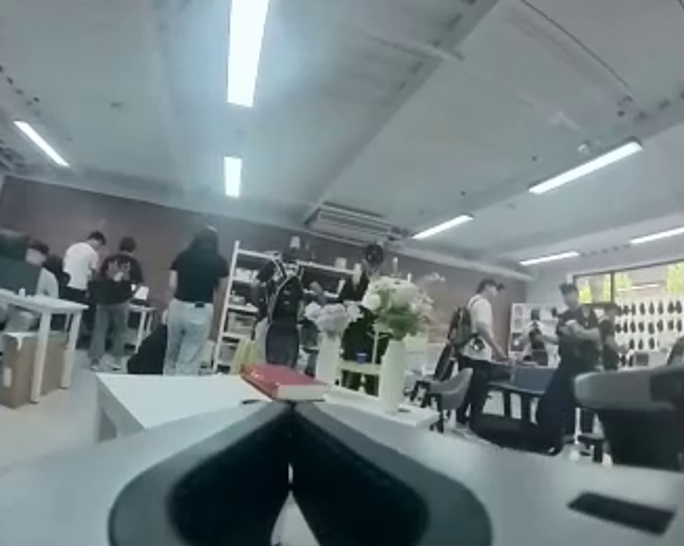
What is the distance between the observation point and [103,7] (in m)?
1.41

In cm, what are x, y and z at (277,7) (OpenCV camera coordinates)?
(-35.9, -173.1, 163.2)

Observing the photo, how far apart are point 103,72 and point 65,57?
388 mm

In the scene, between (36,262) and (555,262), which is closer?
(36,262)

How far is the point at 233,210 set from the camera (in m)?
4.78

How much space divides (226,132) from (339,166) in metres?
1.44

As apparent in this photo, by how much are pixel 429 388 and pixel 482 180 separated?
103.88 inches

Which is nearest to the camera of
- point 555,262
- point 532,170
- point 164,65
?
point 164,65

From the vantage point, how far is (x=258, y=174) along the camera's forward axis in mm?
4211

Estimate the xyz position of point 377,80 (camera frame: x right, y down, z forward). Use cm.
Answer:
(32.9, -154.2, 231.8)

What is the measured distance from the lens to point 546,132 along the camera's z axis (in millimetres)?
2671

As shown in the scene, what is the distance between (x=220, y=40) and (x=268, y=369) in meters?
2.33

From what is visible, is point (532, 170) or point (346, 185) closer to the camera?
point (532, 170)

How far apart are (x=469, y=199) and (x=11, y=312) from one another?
5.45 metres

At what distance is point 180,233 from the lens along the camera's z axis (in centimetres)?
451.7

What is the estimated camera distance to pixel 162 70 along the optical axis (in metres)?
2.07

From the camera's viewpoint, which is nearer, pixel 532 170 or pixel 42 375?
pixel 42 375

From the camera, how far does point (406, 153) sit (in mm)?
3384

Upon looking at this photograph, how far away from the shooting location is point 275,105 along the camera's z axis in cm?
269.0

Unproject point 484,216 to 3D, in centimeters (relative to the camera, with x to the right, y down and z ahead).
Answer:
(222.1, -84.8, 478.3)

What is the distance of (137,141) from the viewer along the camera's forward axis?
3.33 meters

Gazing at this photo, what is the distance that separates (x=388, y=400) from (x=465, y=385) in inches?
60.42

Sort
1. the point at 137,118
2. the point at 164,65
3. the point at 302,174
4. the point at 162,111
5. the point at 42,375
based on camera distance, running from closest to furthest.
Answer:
the point at 42,375 < the point at 164,65 < the point at 162,111 < the point at 137,118 < the point at 302,174
